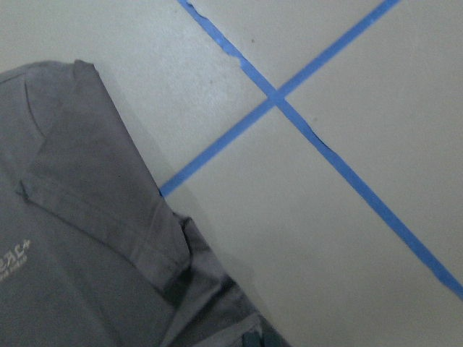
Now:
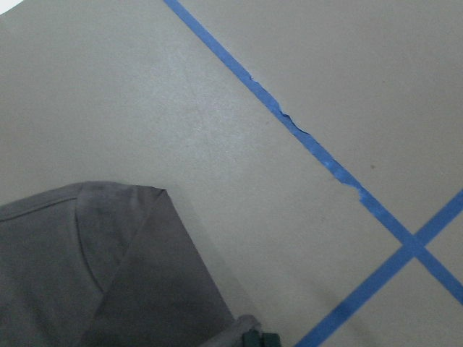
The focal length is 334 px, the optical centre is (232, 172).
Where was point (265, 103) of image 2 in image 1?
out of view
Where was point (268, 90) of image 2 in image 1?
out of view
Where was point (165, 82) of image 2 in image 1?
out of view
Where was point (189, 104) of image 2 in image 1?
out of view
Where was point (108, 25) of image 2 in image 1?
out of view
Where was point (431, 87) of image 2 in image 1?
out of view
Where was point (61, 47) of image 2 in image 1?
out of view
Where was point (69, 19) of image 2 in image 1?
out of view
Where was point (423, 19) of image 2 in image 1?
out of view
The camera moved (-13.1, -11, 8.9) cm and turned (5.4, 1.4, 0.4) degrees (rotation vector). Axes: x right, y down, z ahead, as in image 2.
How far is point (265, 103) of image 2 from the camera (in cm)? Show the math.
Same point in image 1: out of view, so can't triangulate
Depth ≈ 27.4 cm
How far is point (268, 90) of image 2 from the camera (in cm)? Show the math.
Same point in image 1: out of view, so can't triangulate
Depth ≈ 27.8 cm
